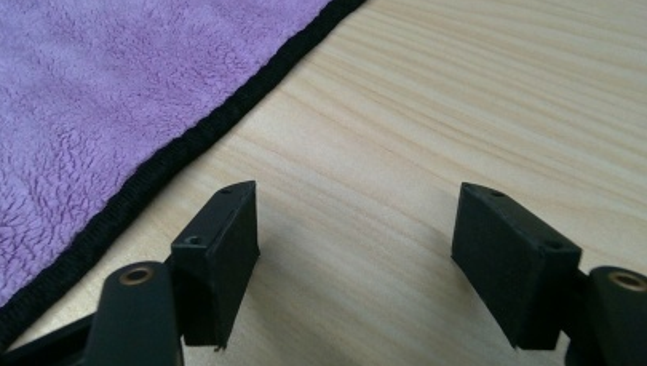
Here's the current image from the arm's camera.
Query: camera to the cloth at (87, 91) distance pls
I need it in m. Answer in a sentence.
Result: The range from the camera to the cloth at (87, 91) is 0.135 m.
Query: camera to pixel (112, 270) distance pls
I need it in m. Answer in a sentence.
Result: The range from the camera to pixel (112, 270) is 0.103 m.
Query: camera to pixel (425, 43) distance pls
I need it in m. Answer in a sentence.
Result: The range from the camera to pixel (425, 43) is 0.156 m.
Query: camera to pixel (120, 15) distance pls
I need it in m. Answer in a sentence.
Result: The range from the camera to pixel (120, 15) is 0.160 m.
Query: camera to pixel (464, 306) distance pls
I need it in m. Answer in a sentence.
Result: The range from the camera to pixel (464, 306) is 0.099 m.
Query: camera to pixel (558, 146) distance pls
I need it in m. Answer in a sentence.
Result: The range from the camera to pixel (558, 146) is 0.127 m.
